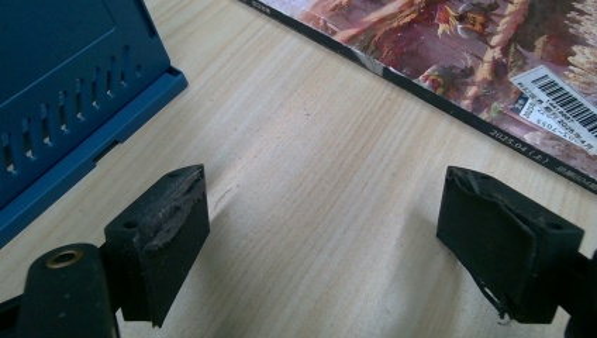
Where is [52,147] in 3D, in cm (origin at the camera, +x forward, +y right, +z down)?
(10.5, -8.6, -0.8)

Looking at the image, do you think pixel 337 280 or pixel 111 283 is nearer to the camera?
pixel 111 283

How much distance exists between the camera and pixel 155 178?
11.2 centimetres

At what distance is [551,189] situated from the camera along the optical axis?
110 millimetres

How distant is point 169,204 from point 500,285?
77 millimetres

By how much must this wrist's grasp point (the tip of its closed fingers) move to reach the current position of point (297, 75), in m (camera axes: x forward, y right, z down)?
(0.023, -0.010, -0.049)

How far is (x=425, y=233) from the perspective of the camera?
0.337 feet

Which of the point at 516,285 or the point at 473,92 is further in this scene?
the point at 473,92

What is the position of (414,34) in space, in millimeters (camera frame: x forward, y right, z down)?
(145, 55, -64)

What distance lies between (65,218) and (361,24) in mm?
148

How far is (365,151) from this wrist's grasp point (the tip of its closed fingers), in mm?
22

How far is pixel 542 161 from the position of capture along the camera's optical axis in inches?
4.55

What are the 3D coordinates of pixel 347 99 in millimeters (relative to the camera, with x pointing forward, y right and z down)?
(130, 21, -30)

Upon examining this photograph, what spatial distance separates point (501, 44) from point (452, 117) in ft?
0.174

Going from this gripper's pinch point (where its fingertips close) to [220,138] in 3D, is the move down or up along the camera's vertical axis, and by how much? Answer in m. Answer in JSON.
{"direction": "up", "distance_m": 0.019}

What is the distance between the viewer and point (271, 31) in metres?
0.150

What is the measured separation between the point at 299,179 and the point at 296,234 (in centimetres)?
2.1

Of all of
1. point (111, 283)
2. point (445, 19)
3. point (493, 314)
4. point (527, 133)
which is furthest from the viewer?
point (445, 19)

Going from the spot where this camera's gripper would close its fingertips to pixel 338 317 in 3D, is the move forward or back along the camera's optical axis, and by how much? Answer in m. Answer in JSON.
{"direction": "back", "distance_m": 0.023}

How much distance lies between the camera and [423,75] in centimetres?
13.2

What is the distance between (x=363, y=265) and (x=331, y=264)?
0.034 feet

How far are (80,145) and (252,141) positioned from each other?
0.208 feet

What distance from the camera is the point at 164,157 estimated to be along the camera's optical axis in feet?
0.383

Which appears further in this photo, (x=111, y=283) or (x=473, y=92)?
(x=473, y=92)

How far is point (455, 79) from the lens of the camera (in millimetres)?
132

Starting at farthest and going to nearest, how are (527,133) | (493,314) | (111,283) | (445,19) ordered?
(445,19), (527,133), (493,314), (111,283)

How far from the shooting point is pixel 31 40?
0.087 m
